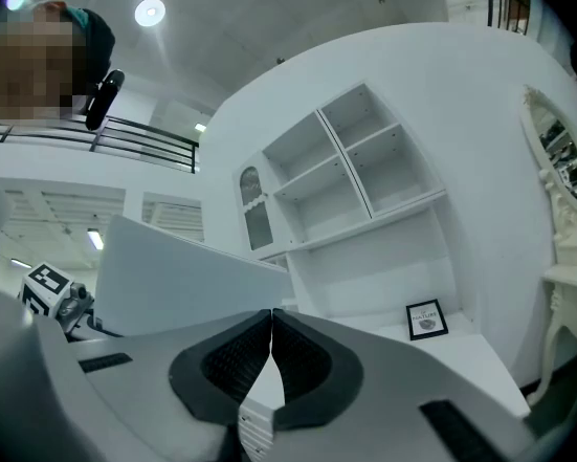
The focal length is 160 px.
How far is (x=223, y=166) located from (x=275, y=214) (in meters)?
1.281

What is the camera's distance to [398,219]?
0.688 metres

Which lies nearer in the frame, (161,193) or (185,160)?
(161,193)

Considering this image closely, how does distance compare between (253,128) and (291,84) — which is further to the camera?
(253,128)

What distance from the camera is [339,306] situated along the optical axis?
826 millimetres

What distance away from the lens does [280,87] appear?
1215 millimetres

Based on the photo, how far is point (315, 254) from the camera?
0.936 meters

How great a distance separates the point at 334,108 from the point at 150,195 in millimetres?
2059

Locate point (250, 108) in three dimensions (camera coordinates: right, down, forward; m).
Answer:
(-0.392, -1.358, 1.452)

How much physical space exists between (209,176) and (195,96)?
7.484 feet

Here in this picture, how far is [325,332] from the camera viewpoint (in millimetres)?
82

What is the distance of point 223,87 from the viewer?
2.818 m

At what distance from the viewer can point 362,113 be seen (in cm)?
74.4

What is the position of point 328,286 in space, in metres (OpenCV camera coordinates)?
(0.230, 0.317, 0.876)

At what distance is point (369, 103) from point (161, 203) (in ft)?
7.819

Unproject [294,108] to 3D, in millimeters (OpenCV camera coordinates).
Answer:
(68, -986, 1088)

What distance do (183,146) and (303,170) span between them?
2443mm

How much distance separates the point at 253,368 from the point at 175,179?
2363mm

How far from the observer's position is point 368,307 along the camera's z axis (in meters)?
0.743

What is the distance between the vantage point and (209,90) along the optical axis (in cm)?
262.0

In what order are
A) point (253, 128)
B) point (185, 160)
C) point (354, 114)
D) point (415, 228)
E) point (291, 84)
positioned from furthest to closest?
point (185, 160)
point (253, 128)
point (291, 84)
point (354, 114)
point (415, 228)

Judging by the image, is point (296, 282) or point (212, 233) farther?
point (212, 233)

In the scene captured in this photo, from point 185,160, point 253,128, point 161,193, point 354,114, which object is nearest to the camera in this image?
point 354,114
